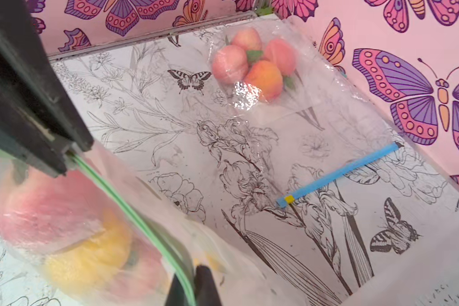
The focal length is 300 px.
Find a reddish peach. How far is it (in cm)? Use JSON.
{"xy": [278, 48], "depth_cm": 58.9}
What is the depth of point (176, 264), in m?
0.09
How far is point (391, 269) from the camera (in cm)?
30.8
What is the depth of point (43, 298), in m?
0.36
